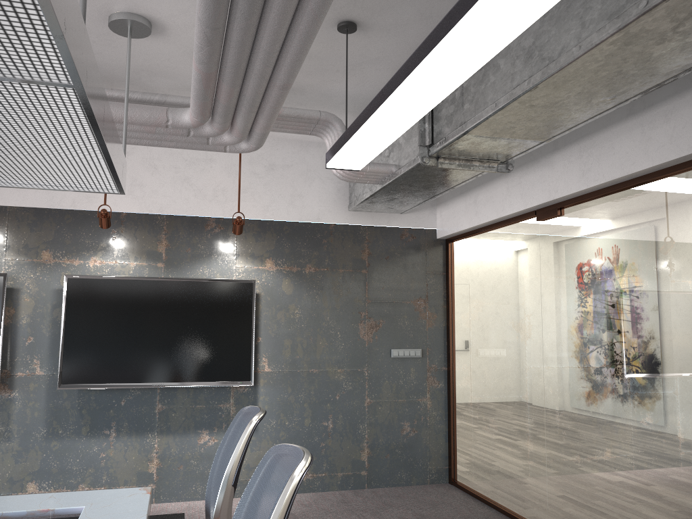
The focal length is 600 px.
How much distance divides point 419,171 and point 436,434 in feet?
9.35

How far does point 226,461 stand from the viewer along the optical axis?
253 centimetres

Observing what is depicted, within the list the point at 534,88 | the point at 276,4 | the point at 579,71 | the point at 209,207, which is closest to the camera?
the point at 276,4

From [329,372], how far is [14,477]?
278cm

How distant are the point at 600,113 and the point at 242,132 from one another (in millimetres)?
2175

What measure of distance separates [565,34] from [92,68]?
77.3 inches

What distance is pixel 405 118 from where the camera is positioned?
8.72 feet

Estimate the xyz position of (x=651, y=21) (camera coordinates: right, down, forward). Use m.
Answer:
(1.15, -0.89, 2.25)

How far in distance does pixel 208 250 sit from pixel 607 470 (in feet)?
12.1

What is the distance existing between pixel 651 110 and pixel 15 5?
3.20 metres

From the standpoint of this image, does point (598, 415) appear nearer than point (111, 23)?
No

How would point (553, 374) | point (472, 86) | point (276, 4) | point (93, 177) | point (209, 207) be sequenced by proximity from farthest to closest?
point (209, 207) > point (553, 374) > point (472, 86) > point (93, 177) > point (276, 4)

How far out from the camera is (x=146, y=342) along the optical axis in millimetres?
5190

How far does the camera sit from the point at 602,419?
12.7 ft

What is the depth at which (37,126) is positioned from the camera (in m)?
2.38

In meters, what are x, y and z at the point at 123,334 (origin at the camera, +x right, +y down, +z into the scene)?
(-1.91, 0.65, 5.14)

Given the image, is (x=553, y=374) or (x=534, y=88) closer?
(x=534, y=88)

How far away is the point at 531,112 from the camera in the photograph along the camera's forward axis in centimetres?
320

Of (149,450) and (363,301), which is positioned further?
(363,301)

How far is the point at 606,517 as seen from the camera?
12.5 ft

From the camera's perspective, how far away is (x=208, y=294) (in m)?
5.37

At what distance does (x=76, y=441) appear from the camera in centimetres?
507

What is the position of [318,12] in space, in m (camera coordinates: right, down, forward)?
(-0.11, -1.00, 2.43)
